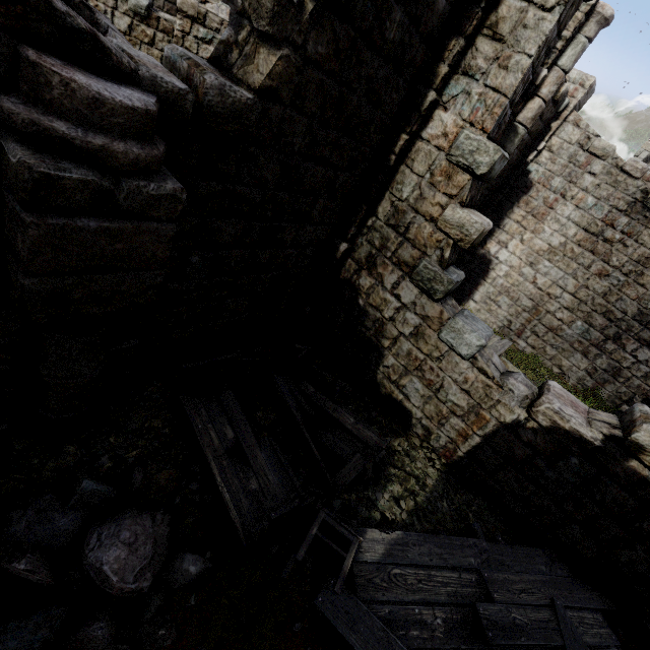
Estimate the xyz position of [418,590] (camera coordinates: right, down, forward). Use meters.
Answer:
(1.15, 3.26, 3.98)

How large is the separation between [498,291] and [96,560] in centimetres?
1440

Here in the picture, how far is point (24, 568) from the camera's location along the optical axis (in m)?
2.49

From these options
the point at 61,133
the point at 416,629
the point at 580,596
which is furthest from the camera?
the point at 580,596

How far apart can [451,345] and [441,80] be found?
4.11 metres

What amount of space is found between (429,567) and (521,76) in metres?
6.73

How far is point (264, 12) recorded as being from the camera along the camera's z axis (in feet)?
9.57

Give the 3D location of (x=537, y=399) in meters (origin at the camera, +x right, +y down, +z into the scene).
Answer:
(3.39, 1.19, 5.18)

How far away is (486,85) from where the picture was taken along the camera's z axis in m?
4.70

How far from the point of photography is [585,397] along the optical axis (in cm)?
1168

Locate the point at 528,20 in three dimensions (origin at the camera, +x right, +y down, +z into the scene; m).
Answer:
(2.70, -4.03, 4.30)

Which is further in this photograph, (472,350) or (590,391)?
(590,391)

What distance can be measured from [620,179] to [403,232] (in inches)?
396

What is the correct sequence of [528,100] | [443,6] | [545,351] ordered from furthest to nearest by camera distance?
1. [545,351]
2. [528,100]
3. [443,6]

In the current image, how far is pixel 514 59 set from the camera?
446 cm

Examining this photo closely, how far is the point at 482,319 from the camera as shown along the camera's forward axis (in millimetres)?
14016

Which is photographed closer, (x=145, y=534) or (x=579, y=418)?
(x=145, y=534)

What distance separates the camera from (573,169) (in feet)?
37.0

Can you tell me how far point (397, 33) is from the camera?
4.01 metres

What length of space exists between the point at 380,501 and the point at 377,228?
4.66 meters

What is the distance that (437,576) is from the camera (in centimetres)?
422

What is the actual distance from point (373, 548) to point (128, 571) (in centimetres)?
275

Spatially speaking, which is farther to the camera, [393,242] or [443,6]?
[393,242]
